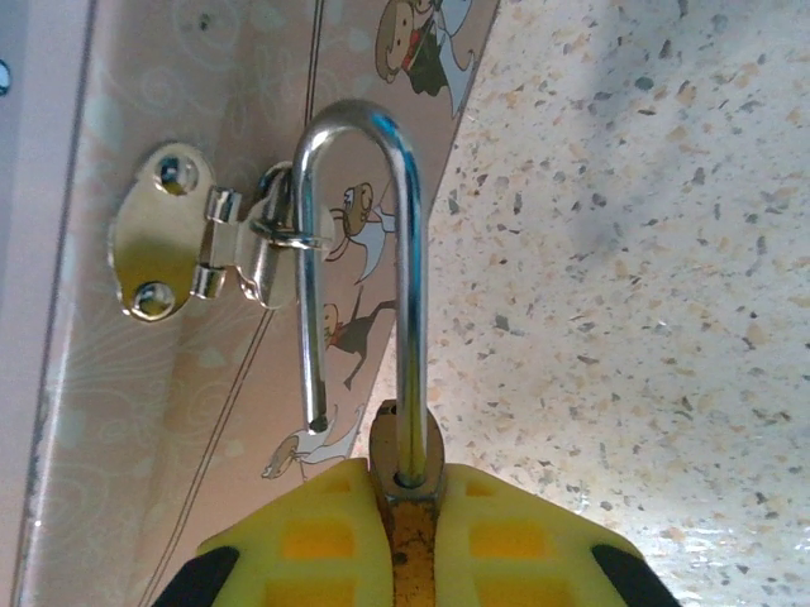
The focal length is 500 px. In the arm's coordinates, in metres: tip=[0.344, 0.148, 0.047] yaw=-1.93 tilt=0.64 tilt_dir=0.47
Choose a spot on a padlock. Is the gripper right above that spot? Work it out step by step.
Padlock: pixel (429, 450)
Where the gripper would land: (483, 439)
Offset right in the picture ≈ 0.008 m (measured parallel to the ground, though from here the point appears left of the landing spot)
Offset up in the picture ≈ 0.012 m (measured parallel to the ground, though from here the point appears below the landing spot)
Picture right, in the arm's axes = (cos(yaw), sin(yaw)) = (cos(-1.93), sin(-1.93)) = (-0.352, -0.936)
Picture up, in the arm's axes = (-sin(yaw), cos(yaw)) = (0.936, -0.352)
Move = offset right · picture right + offset up · picture up = 0.008 · (-0.352, -0.936) + 0.012 · (0.936, -0.352) = (0.008, -0.012) m
Target = tip + move = (0.344, 0.148) + (0.008, -0.012) = (0.352, 0.136) m
Distance to move = √(0.008² + (-0.012)²) = 0.014 m
Lined up (within 0.02 m)? 0.014 < 0.02, so yes
